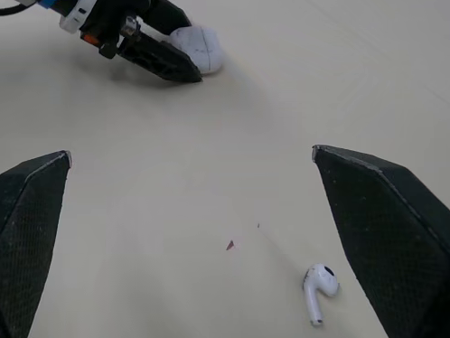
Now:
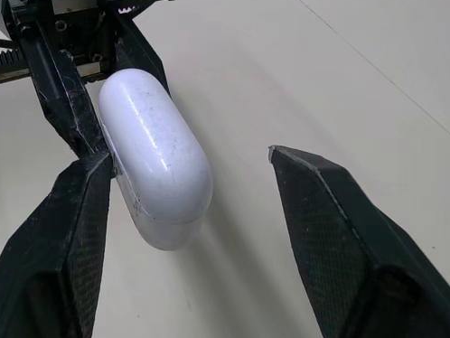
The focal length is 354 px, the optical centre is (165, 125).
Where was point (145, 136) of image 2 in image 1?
moved
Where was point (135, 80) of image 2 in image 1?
moved
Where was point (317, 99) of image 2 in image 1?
[288, 35]
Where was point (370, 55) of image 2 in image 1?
[326, 3]
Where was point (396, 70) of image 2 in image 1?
[348, 13]
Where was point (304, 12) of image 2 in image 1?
out of view
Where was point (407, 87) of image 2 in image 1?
[359, 25]
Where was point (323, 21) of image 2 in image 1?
out of view
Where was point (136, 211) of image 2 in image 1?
moved
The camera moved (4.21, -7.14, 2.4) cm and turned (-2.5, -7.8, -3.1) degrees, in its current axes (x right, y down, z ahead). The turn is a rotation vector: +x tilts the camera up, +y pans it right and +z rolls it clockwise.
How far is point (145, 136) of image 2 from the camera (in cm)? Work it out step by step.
Same point in image 1: it moved, so can't triangulate
Depth ≈ 9.3 cm
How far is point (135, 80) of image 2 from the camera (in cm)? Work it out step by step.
Same point in image 1: it moved, so can't triangulate
Depth ≈ 11.4 cm
